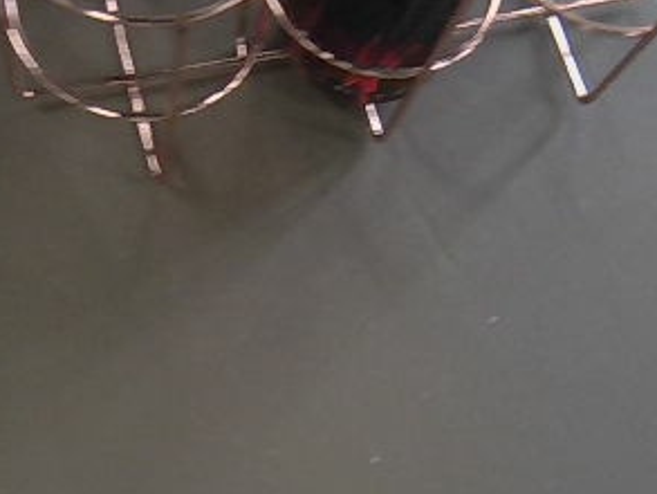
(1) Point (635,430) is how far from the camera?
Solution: 405 mm
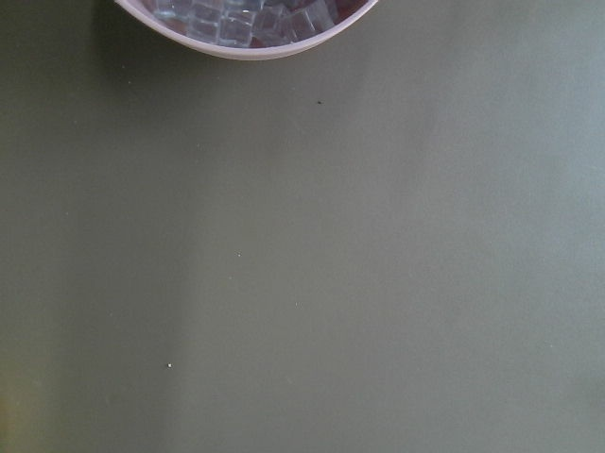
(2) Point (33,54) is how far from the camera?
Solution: 316 mm
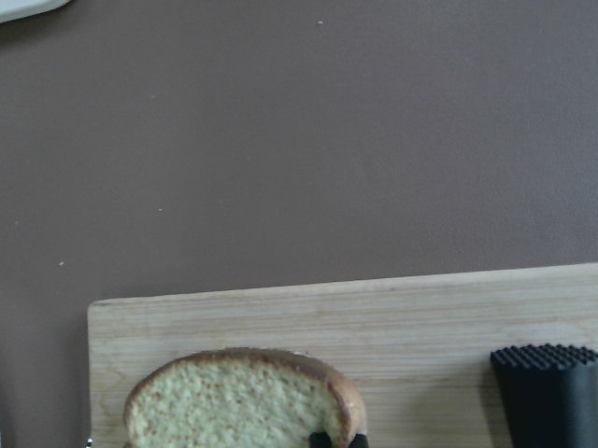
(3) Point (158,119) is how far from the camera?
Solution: 231 mm
